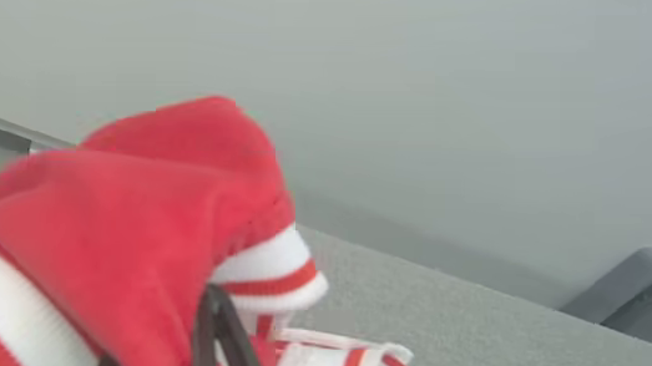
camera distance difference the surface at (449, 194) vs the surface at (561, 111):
101 millimeters
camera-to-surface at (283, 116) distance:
712 millimeters
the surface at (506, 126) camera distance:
674 millimeters
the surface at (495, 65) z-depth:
631 millimeters
